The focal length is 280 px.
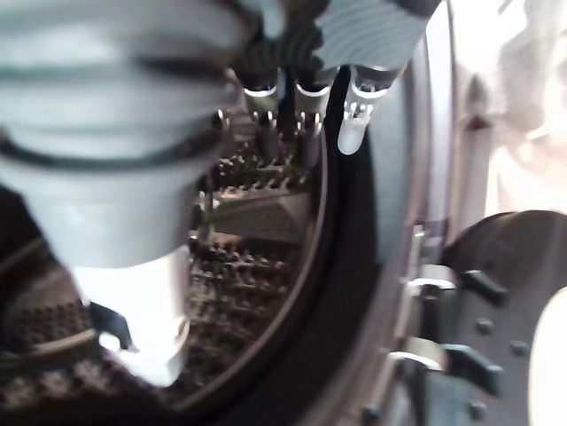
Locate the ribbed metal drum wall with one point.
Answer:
(257,222)

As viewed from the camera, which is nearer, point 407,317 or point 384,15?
point 384,15

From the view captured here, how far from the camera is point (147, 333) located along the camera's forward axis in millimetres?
84

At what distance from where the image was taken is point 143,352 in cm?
8.7

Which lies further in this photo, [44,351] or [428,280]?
[44,351]

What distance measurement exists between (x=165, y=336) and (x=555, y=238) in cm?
30.5

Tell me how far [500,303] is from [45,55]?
267 mm

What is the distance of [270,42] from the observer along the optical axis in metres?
0.070

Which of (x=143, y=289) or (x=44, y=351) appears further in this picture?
(x=44, y=351)

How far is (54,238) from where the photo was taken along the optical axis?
0.064m

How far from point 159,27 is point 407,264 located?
231 millimetres

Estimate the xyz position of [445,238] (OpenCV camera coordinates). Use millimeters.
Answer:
(164, 11, 264)

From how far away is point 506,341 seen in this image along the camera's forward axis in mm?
187

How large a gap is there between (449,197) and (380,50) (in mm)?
248

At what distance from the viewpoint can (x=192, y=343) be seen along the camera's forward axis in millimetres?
384

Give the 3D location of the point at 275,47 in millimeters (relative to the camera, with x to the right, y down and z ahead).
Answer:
(1, -46, 72)

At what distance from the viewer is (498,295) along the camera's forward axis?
203mm

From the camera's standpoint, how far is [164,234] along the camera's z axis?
7.0 centimetres
